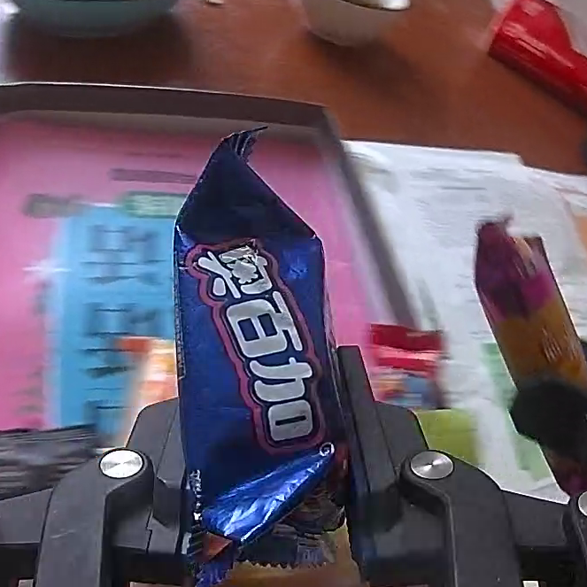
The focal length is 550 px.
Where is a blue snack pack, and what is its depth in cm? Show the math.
Pixel: (261, 430)
Edge pixels: (177, 362), (331, 353)
Apparent size = sqrt((331 - 177)**2 + (362 - 353)**2) = 154 px
Real size ~ 2.4 cm
Depth = focal length * real size / apparent size = 550 * 2.4 / 154 = 8.6 cm
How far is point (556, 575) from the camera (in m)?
0.063
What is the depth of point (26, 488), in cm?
16.3
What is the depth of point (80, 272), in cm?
25.7
